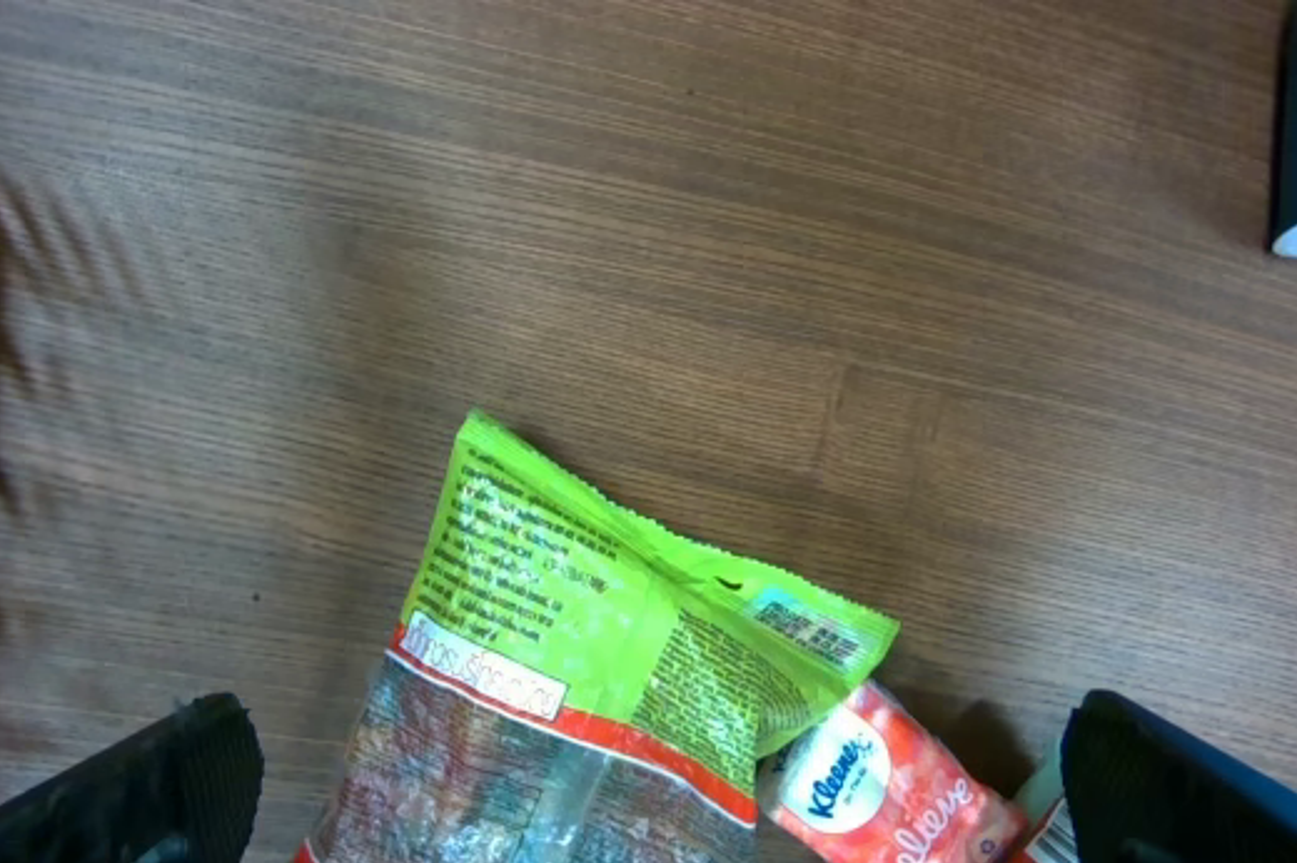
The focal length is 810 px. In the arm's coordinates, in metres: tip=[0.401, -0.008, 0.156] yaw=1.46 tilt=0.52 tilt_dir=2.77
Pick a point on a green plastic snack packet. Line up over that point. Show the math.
Green plastic snack packet: at (617, 659)
Where the gripper would land: (591, 592)
Offset right in the picture ≈ 0.007 m
Offset up in the picture ≈ -0.018 m
Picture right, in the arm's axes = (cos(yaw), sin(yaw)) = (cos(1.46), sin(1.46)) = (0.111, 0.994)
Picture up, in the arm's axes = (-sin(yaw), cos(yaw)) = (-0.994, 0.111)
Move = offset right × picture right + offset up × picture up = 0.007 × (0.111, 0.994) + (-0.018) × (-0.994, 0.111) = (0.019, 0.005) m
New position = tip + move = (0.401, -0.008) + (0.019, 0.005) = (0.420, -0.003) m
Distance to move = √(0.019² + 0.005²) = 0.01965 m
Already lined up (within 0.02 m)? 0.01965 < 0.02, so yes
